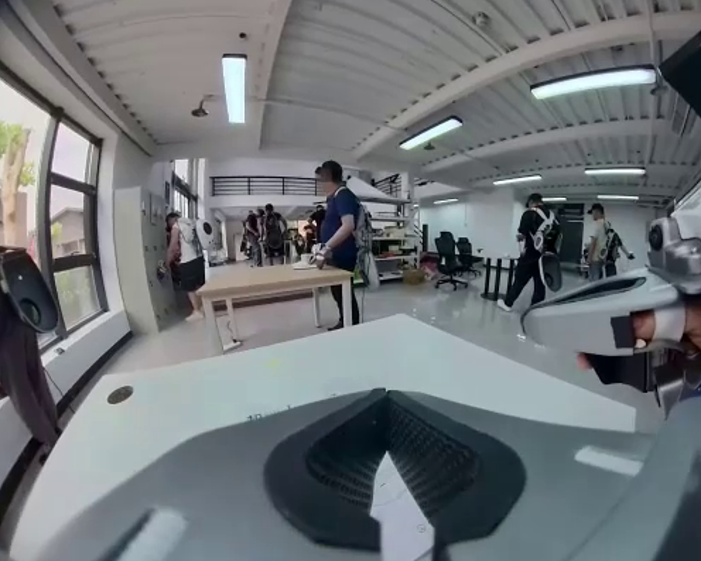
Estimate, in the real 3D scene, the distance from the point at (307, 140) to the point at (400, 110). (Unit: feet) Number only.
6.2

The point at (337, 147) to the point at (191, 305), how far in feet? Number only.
13.1

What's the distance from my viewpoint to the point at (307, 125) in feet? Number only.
10.1

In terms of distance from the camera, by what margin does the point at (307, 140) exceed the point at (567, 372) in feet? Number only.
8.3

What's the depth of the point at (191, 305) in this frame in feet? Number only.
10.6

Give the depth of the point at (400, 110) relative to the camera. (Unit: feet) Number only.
8.4

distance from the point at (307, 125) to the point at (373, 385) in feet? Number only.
13.0

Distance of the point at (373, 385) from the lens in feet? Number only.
1.1

